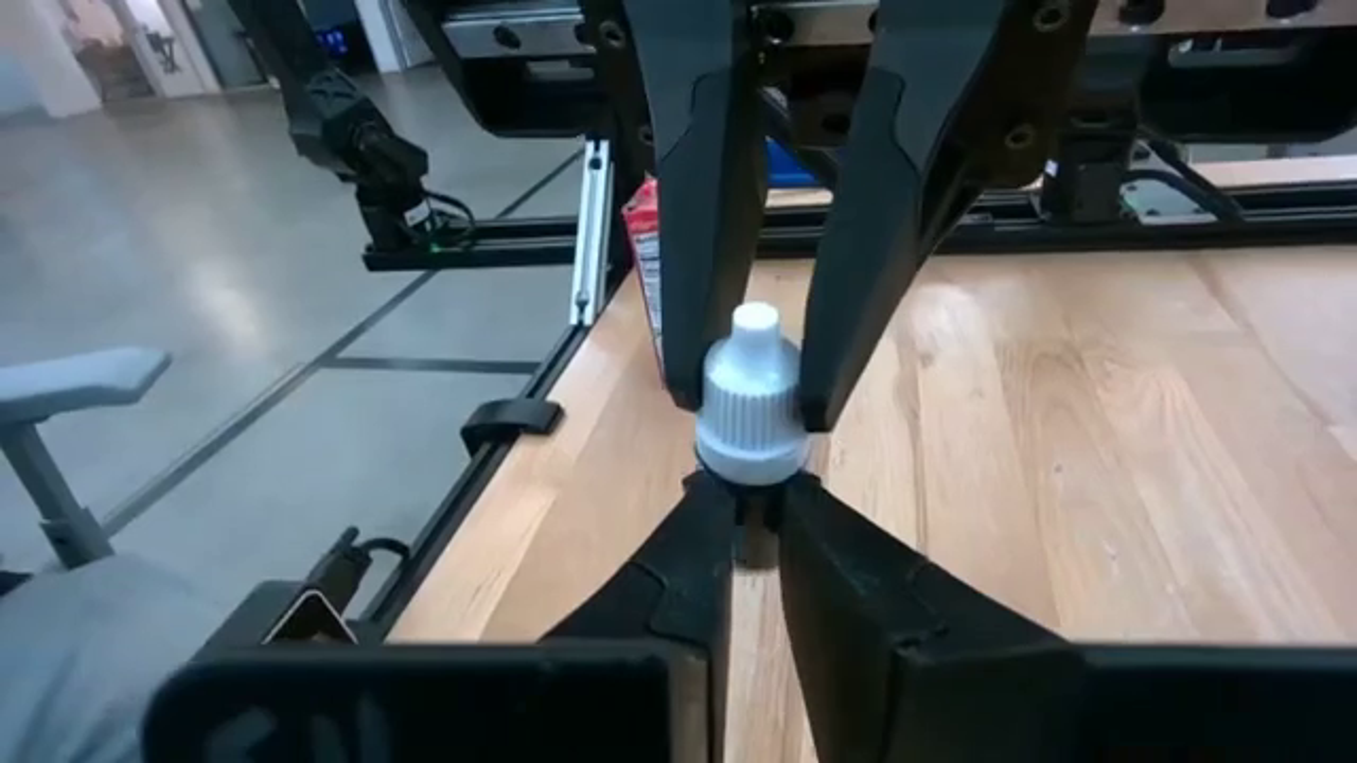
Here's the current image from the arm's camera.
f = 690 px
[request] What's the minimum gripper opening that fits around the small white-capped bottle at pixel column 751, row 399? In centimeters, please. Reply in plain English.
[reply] A grasp on the small white-capped bottle at pixel column 751, row 399 requires a jaw opening of about 1.3 centimeters.
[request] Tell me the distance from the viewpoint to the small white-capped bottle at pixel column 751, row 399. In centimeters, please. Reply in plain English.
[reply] The z-distance from the camera to the small white-capped bottle at pixel column 751, row 399 is 9.2 centimeters.
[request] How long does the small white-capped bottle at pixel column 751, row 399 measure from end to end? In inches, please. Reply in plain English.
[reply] The span of the small white-capped bottle at pixel column 751, row 399 along its longest direction is 1.0 inches.
